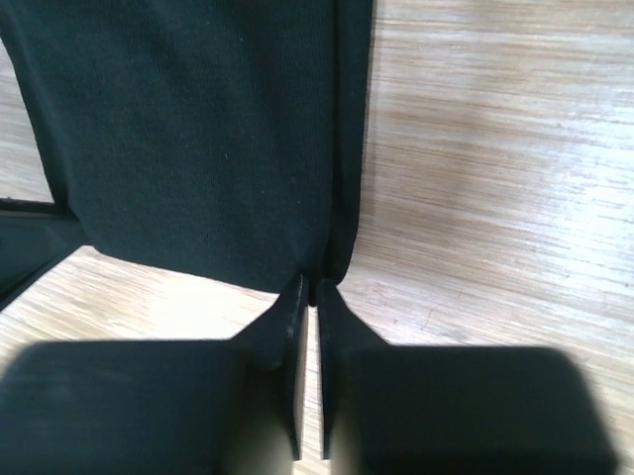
quick q: pixel (67,81) under 39cm from the cam? Yes or no?
Yes.
distance camera pixel (37,195)
Answer in centimetres. Reply in plain English.
It's about 22.9cm away.
Range to pixel (188,277)? Answer in centimetres. Reply in plain English.
That's 20.5cm.
